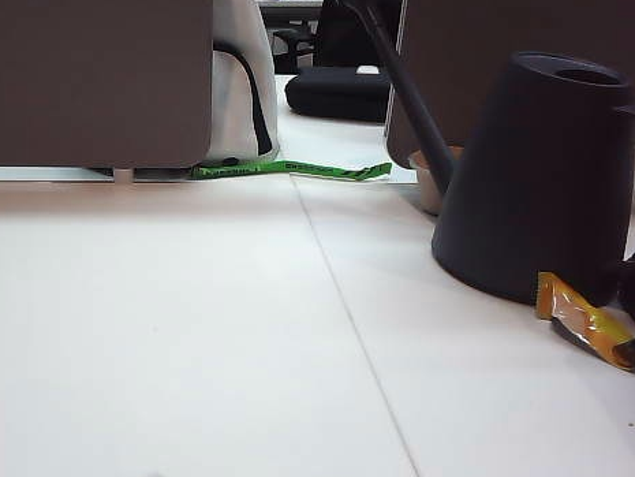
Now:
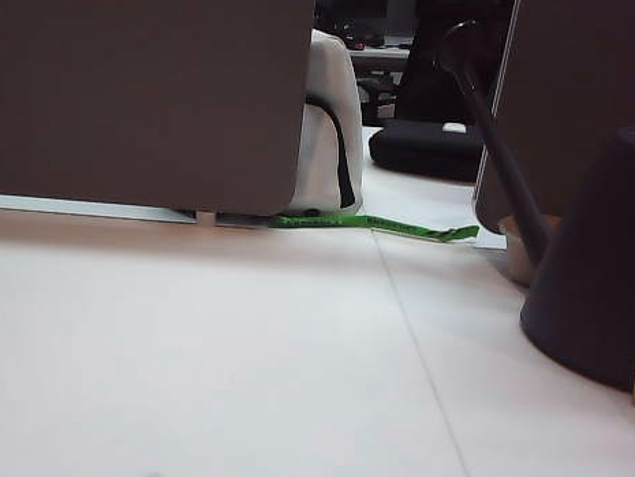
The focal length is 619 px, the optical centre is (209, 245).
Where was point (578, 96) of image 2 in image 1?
[476, 27]
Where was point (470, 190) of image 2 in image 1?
[381, 129]
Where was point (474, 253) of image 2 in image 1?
[387, 189]
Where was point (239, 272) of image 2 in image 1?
[160, 226]
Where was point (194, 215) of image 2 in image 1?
[111, 172]
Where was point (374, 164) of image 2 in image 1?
[291, 111]
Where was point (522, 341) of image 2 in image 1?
[434, 267]
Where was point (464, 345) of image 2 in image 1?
[381, 276]
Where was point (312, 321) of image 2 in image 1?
[234, 268]
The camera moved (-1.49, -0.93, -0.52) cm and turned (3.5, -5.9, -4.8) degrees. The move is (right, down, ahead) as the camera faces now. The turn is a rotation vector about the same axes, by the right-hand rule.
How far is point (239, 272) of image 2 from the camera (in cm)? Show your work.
In image 1: (160, 226)
Lens distortion: small
With the camera's turn undone = (160, 226) rotated by (-3.5, 5.9, 4.8) degrees = (224, 262)
Shift in x = 224 - 239 = -15 px
Pixels from centre = 224 - 209 = 15 px
Depth = (focal length · move right - pixels from centre · move ahead) / shift = (619 · (-1.49) - 15 · (-0.52)) / (-15) = (-922.31 - (-7.8)) / (-15) = -914.51 / (-15) = 61.0 cm
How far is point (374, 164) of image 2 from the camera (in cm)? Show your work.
In image 1: (291, 111)
Lens distortion: small
With the camera's turn undone = (291, 111) rotated by (-3.5, 5.9, 4.8) degrees = (365, 158)
Shift in x = 365 - 374 = -9 px, too small to triangulate
Depth by eye ≈ 108.2 cm
